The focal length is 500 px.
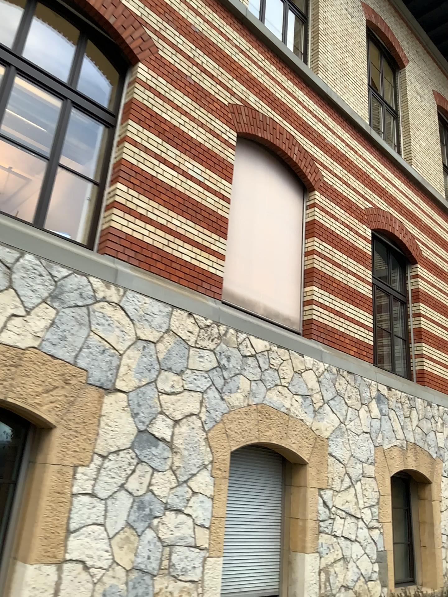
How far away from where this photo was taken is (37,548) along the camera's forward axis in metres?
3.60

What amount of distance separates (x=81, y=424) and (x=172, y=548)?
1423mm

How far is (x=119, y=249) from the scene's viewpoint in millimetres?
4961

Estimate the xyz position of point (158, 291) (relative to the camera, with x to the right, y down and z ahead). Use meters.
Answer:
(-0.64, -0.01, 4.91)

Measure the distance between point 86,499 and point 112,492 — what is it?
0.77 feet

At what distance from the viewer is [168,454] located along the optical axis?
4.55 metres

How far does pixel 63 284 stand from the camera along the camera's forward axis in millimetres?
4172

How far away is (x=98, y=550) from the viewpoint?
389 cm

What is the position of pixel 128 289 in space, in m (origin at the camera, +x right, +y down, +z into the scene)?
(-0.89, -0.03, 4.64)

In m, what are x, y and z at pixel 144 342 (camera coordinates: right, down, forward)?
(-0.73, 0.47, 4.64)

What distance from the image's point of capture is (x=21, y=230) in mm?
4105

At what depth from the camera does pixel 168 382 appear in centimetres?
473

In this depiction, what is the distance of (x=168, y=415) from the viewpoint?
465cm

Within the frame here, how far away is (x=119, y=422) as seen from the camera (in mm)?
4270
